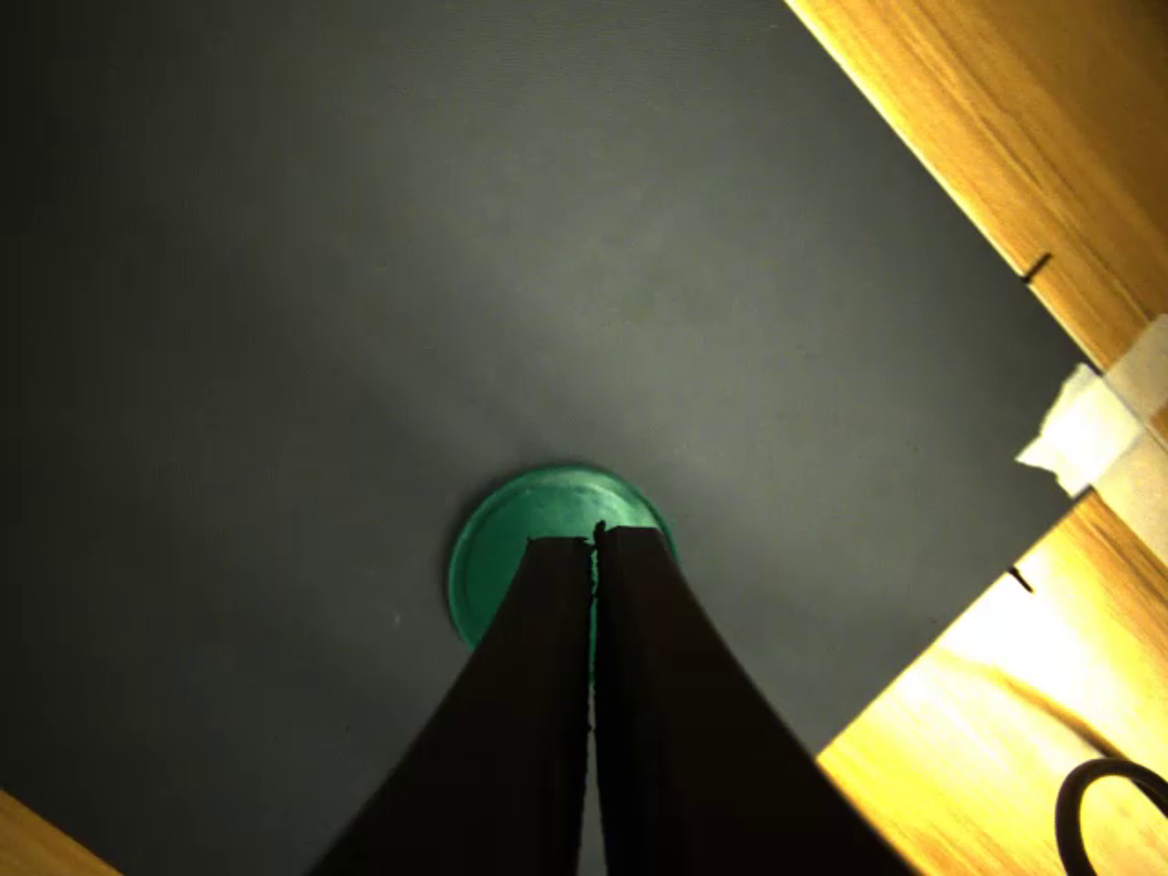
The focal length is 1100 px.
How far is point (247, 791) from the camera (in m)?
0.364
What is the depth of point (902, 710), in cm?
40.1
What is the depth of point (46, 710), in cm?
34.8
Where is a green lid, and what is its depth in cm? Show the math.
Pixel: (482, 548)
Edge pixels: (446, 589), (626, 484)
Size in pixels = sqrt((626 - 446)**2 + (589 - 484)**2) = 208 px
True size ~ 6.8 cm
Depth = focal length * true size / size in pixels = 1100 * 6.8 / 208 = 36.0 cm
